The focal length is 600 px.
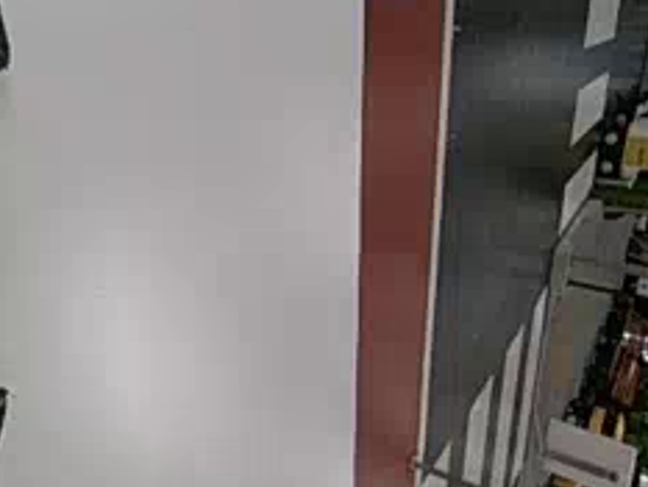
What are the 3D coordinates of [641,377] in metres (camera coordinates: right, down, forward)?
(5.561, 2.361, 11.433)

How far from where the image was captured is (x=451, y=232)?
345.7cm

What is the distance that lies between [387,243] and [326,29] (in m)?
2.37

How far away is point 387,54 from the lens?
7.762 feet

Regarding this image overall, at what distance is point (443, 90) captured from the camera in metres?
2.98

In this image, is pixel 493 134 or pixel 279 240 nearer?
pixel 279 240

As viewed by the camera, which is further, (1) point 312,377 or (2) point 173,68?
(1) point 312,377

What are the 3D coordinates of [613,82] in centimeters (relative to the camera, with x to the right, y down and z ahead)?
(358.4, -202.9, 794.2)

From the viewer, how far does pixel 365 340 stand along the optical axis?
2.72m

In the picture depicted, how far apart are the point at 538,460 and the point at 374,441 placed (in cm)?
521.7

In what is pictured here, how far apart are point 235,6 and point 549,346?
7313mm

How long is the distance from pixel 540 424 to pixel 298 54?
7.79 m

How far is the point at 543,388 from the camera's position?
23.369 ft

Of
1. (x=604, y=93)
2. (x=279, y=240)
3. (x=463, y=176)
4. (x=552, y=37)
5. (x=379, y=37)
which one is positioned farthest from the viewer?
(x=604, y=93)

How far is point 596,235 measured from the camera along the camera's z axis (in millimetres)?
8513

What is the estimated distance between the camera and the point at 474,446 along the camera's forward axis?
193.06 inches

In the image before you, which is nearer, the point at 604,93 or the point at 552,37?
the point at 552,37

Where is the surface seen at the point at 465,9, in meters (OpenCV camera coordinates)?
(0.685, -1.148, 3.021)

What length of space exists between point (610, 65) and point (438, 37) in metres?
5.70

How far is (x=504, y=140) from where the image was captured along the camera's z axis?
13.455 ft

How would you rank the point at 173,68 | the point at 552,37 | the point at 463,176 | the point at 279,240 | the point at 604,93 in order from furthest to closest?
the point at 604,93
the point at 552,37
the point at 463,176
the point at 279,240
the point at 173,68

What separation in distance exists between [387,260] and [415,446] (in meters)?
1.48

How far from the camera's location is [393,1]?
91.67 inches
